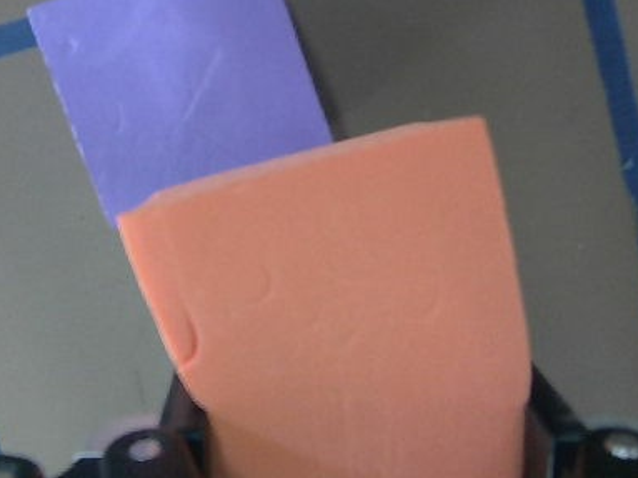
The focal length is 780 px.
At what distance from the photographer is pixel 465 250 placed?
0.123m

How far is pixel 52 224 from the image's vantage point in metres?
0.254

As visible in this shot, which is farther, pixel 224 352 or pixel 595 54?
pixel 595 54

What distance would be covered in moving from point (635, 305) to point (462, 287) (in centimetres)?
16.7

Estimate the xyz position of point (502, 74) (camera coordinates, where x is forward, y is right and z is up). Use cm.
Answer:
(24.8, 5.9, 5.3)

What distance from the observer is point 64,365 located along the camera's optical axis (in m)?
0.265

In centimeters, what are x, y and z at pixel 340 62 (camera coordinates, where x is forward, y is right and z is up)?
(24.5, 0.7, 5.6)

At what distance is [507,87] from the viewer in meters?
0.249

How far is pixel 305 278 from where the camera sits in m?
0.121

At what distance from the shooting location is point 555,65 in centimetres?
24.8

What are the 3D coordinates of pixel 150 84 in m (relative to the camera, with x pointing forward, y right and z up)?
(0.186, -0.041, 0.038)

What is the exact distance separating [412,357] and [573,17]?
16.4 centimetres

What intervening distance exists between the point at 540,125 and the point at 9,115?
0.172 meters

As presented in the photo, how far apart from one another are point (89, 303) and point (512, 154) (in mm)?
148

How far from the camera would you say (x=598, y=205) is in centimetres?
25.9

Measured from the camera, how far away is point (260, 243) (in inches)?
4.72

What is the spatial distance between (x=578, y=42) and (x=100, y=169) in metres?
0.155

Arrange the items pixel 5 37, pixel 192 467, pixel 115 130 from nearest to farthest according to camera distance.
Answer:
pixel 192 467 < pixel 115 130 < pixel 5 37

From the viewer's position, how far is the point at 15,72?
24.3cm

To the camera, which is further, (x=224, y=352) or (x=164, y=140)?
(x=164, y=140)

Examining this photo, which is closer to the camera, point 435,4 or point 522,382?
point 522,382

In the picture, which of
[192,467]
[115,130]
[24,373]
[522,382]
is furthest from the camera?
[24,373]

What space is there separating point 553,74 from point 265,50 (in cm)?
10.9
